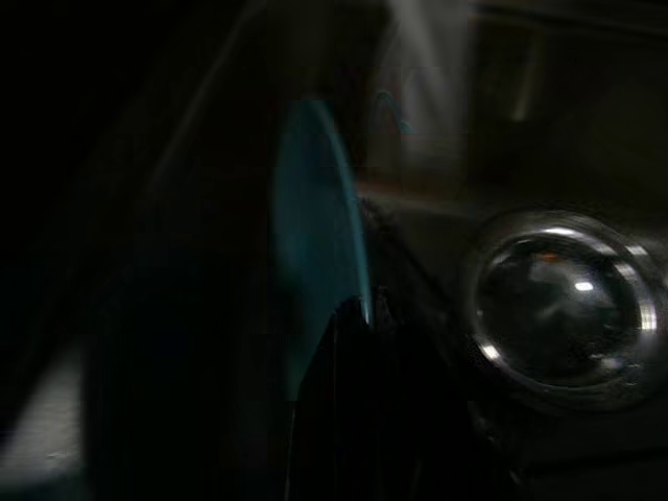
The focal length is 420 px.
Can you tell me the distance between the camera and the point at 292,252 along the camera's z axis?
0.643ft

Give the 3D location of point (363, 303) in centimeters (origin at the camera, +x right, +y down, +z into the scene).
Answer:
(0.6, 1.3, 9.4)

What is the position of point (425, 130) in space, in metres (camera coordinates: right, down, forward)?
(0.071, -0.090, 0.330)

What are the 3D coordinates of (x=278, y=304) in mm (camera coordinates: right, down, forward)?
(-28, 29, 209)

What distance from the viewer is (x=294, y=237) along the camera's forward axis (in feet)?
0.63

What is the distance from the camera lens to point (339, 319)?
0.09m

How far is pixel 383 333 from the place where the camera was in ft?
0.28

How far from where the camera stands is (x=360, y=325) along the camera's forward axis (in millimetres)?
88

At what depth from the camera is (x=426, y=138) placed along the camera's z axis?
332mm

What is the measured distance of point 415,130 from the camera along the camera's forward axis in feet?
1.08

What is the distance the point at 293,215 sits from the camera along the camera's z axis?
19.1 cm

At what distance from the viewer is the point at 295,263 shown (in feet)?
0.63
